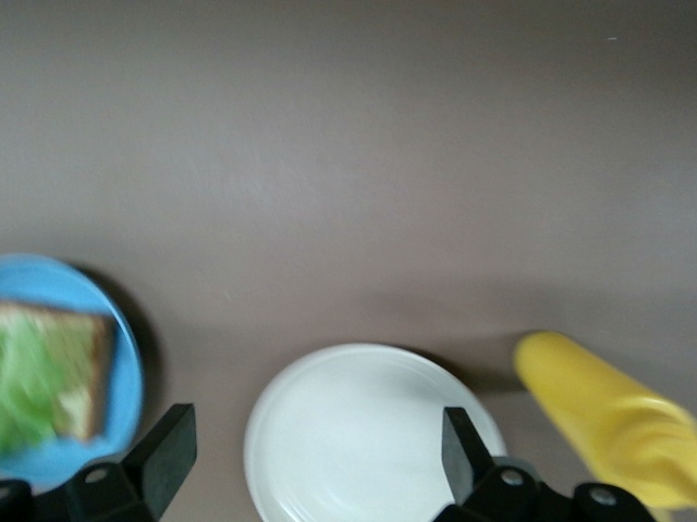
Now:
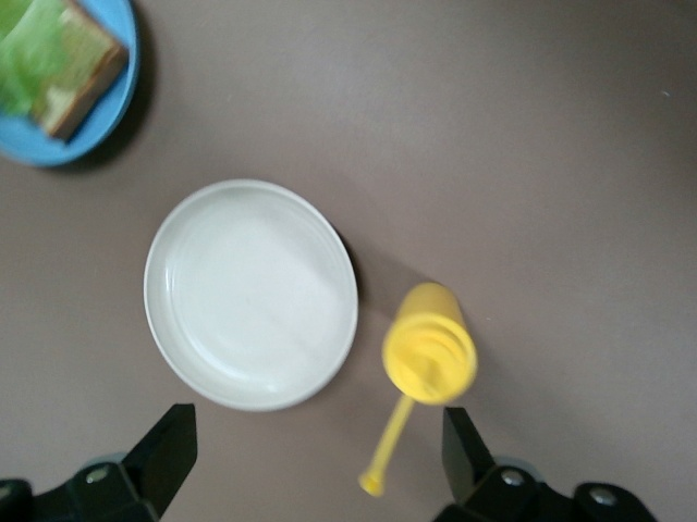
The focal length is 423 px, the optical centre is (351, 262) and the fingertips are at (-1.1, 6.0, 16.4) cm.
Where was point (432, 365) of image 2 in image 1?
[670, 467]
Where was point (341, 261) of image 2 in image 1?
[434, 374]
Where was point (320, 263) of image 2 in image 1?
[416, 388]
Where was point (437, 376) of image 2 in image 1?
[683, 478]
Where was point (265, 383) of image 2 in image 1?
out of view
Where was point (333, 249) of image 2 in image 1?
[420, 368]
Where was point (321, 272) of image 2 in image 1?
[421, 395]
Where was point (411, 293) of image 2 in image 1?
[518, 356]
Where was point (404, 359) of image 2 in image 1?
[635, 473]
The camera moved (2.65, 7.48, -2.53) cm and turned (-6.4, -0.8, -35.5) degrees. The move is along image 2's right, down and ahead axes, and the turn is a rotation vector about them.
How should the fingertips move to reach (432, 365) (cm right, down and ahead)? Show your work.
Match in image 1: (670, 467)
Lens distortion: small
Without the rotation = (670, 467) rotated by (6.4, 0.8, 35.5) degrees = (502, 552)
Shift in y = 552 - 365 = 187 px
Pixels from centre = 552 - 262 = 290 px
Depth = (focal length * move down - pixels from centre * move ahead) / shift = (423 * 7.48 - 290 * (-2.53)) / 187 = (3164.04 - (-733.7)) / 187 = 3897.74 / 187 = 20.8 cm
Right of the camera = (x - centre x) * depth / focal length = (432 - 351) * 20.8 / 423 = 4.0 cm
Down from the camera = (y - centre y) * depth / focal length = (365 - 262) * 20.8 / 423 = 5.1 cm
Offset = (right, down, depth) - fingertips = (4.0, 5.1, 20.8) - (-1.1, 6.0, 16.4) = (5.1, -0.9, 4.4) cm
Between the fingers? no
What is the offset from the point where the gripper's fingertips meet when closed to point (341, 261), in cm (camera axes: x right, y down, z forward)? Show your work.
Match in image 1: (434, 374)
Lens distortion: small
Without the rotation = (434, 374) rotated by (6.4, 0.8, 35.5) degrees = (373, 356)
Shift in y = 356 - 261 = 95 px
Pixels from centre = 356 - 262 = 94 px
Depth = (focal length * move down - pixels from centre * move ahead) / shift = (423 * 7.48 - 94 * (-2.53)) / 95 = (3164.04 - (-237.82)) / 95 = 3401.86 / 95 = 35.8 cm
Right of the camera = (x - centre x) * depth / focal length = (341 - 351) * 35.8 / 423 = -0.8 cm
Down from the camera = (y - centre y) * depth / focal length = (261 - 262) * 35.8 / 423 = -0.1 cm
Offset = (right, down, depth) - fingertips = (-0.8, -0.1, 35.8) - (-1.1, 6.0, 16.4) = (0.3, -6.1, 19.4) cm
Between the fingers? no
